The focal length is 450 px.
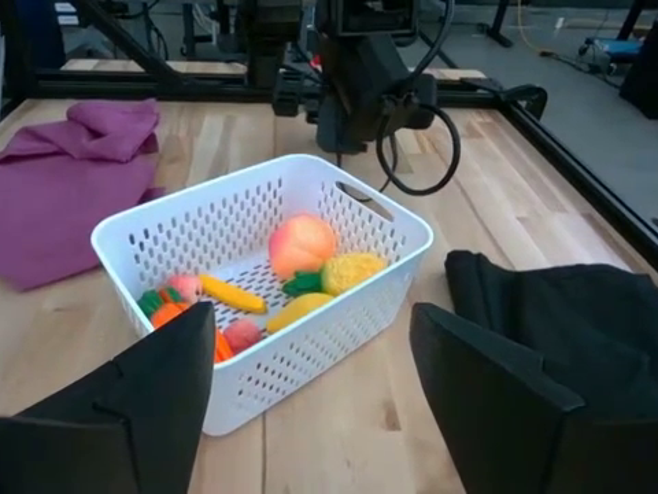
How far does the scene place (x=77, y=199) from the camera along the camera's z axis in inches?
15.77

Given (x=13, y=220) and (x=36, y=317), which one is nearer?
(x=36, y=317)

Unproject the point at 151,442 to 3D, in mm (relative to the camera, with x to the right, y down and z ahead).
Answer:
(-25, 28, 61)

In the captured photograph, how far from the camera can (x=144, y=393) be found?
6.2 cm

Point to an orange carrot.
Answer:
(172,314)

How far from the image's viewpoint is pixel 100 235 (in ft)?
0.940

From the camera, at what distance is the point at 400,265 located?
11.08 inches

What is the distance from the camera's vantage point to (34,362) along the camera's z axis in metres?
0.288

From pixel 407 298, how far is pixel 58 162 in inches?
15.87

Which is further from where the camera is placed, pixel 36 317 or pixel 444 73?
pixel 444 73

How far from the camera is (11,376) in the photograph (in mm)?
277

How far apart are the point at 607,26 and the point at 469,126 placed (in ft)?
16.791

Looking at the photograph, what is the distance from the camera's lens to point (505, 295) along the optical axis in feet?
1.230

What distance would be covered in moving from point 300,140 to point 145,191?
0.225 m

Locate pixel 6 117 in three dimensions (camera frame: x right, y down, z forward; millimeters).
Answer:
(-441, -177, 564)

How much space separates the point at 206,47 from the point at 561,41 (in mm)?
3400

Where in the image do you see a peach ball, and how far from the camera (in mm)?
(302, 247), 349 mm

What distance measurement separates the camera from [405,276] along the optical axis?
300mm
